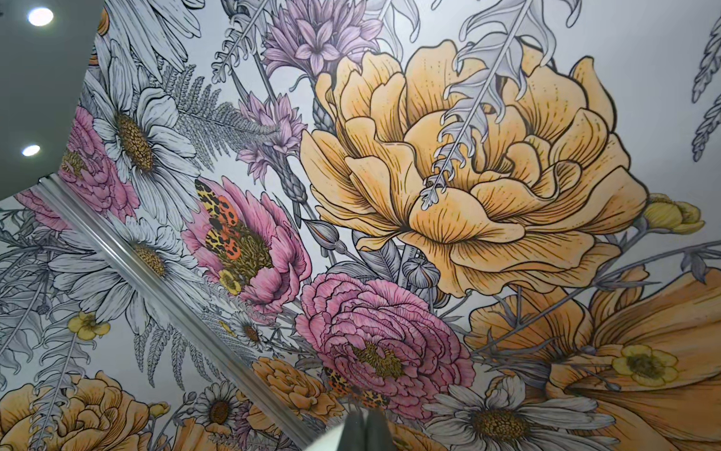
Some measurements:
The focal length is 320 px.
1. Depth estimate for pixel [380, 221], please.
416 mm
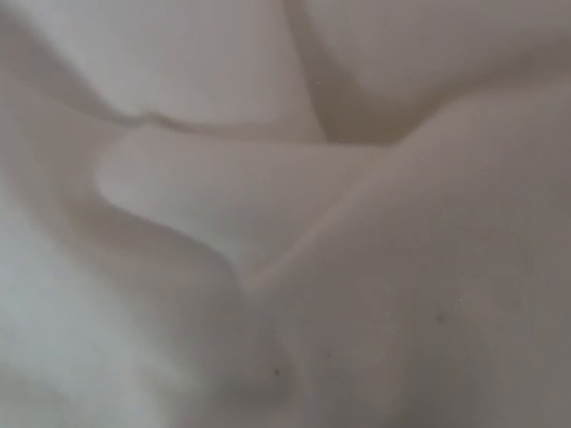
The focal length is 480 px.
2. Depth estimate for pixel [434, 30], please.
79 mm
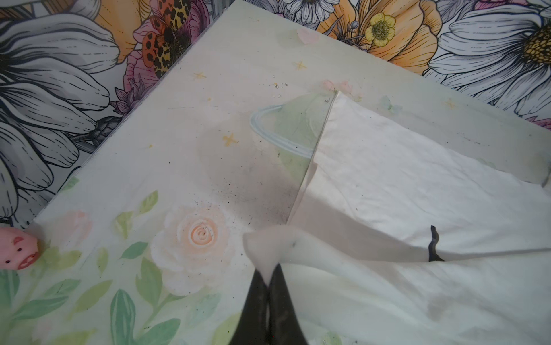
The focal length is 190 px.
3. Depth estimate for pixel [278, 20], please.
442 mm
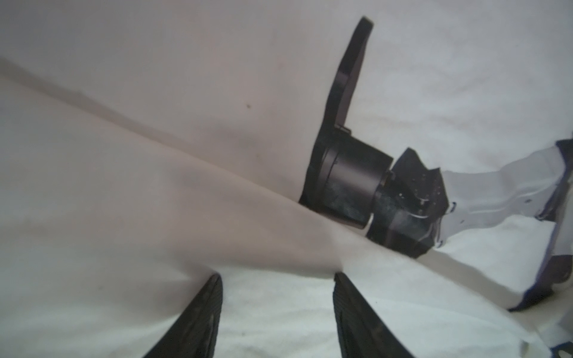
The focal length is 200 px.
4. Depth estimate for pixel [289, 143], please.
88 mm
